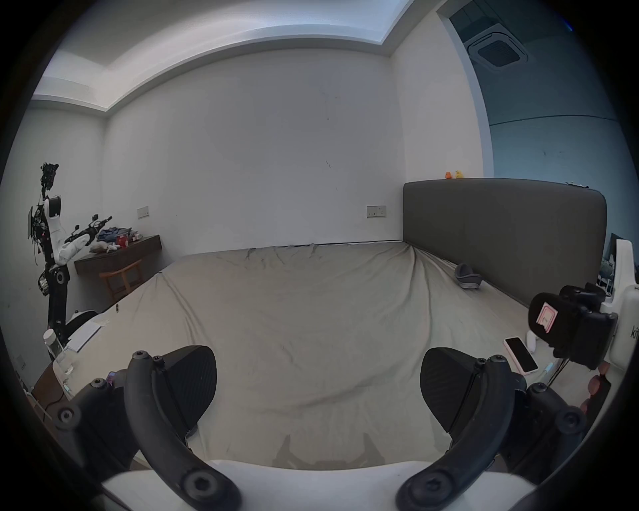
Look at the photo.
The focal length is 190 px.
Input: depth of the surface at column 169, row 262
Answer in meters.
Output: 1.5m
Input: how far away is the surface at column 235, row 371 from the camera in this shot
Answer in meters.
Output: 0.4m
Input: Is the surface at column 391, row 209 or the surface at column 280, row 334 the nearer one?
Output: the surface at column 280, row 334
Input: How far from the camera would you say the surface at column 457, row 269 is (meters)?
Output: 0.8m
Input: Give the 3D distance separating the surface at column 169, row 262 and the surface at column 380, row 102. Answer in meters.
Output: 2.5m
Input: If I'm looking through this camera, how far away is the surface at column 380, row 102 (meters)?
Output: 1.2m
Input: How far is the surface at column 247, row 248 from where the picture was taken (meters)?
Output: 1.5m
